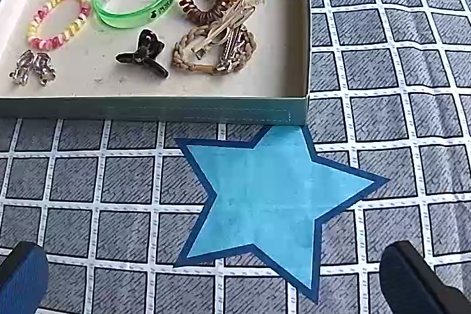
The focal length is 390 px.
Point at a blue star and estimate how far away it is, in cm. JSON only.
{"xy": [268, 196], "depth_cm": 24.3}
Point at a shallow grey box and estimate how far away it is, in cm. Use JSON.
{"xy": [133, 110], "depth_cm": 26.7}
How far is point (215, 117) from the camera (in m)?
0.26
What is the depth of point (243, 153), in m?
0.26
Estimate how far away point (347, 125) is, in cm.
25.3
